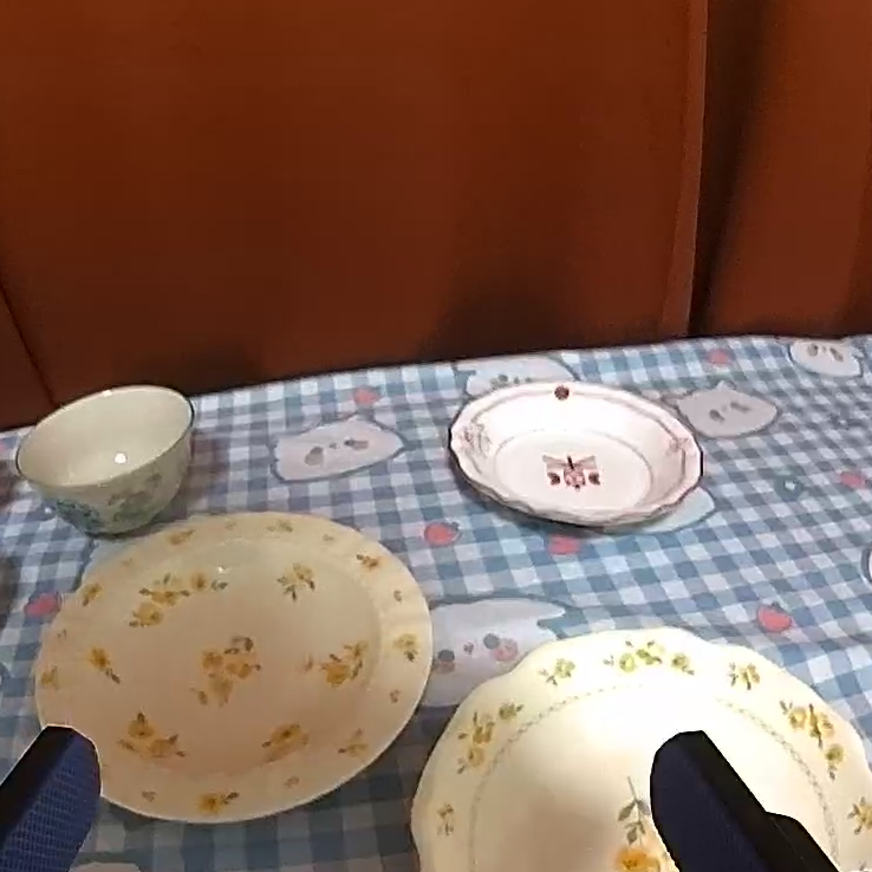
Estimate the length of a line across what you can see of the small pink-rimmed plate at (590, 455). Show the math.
Real span ≈ 17.4 cm
Edges: (451, 427), (698, 477)
Span in pixels = √((698 - 451)² + (477 - 427)²) = 252 px
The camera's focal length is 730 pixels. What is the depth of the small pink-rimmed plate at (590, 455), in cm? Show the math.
Distance = focal length · real span / span in pixels = 730 · 17.4 / 252 = 50.4 cm
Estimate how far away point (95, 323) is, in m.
0.570
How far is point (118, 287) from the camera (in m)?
0.553
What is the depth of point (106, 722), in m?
0.336
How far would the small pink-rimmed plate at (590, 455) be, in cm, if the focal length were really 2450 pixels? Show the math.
Distance = focal length · real span / span in pixels = 2450 · 17.4 / 252 = 169.2 cm
